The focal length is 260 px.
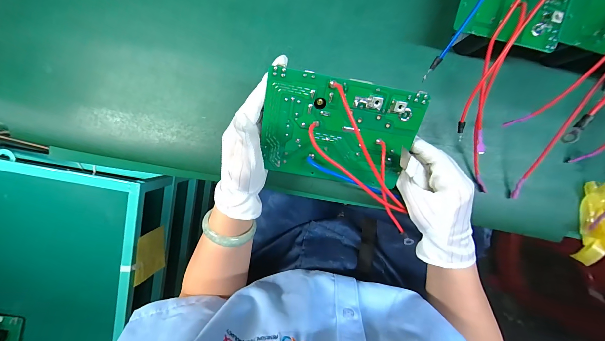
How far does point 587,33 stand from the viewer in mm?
268

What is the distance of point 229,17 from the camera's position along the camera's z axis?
13.01 inches

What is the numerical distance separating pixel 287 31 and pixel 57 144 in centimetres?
34.0

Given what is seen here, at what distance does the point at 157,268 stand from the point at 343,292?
0.453m

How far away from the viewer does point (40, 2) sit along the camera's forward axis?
13.04 inches

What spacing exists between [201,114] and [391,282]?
40.8 cm

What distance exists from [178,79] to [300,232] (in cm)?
29.9

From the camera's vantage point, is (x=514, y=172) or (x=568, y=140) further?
(x=514, y=172)

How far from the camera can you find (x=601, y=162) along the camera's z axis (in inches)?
12.57

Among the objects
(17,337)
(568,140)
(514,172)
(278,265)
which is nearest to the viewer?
(568,140)

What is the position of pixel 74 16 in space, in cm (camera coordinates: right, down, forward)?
(-29.2, -19.8, 33.3)

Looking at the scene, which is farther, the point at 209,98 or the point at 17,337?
the point at 17,337

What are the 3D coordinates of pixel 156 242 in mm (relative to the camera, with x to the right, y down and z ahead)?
(-318, 157, 564)

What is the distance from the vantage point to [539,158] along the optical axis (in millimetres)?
307

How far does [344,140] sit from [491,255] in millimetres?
1078

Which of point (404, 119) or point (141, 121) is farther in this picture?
point (141, 121)

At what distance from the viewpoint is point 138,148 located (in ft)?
1.119

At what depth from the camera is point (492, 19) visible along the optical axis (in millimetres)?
268

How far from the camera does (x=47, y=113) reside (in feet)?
1.127

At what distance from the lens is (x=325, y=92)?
0.253m

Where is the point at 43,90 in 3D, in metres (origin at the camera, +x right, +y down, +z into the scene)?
(-0.339, -0.105, 0.340)

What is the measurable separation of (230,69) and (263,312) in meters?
0.293

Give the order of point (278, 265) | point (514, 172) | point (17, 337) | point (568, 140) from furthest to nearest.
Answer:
point (17, 337) > point (278, 265) > point (514, 172) > point (568, 140)
